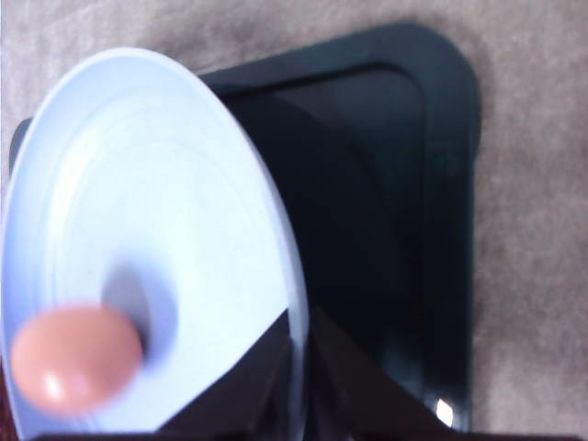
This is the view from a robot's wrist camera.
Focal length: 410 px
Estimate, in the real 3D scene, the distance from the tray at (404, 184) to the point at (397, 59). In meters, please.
0.033
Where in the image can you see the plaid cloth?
No plaid cloth in view
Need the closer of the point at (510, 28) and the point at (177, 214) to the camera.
point at (510, 28)
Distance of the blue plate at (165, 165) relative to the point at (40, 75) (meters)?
0.132
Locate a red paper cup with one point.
No red paper cup in view
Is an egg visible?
Yes
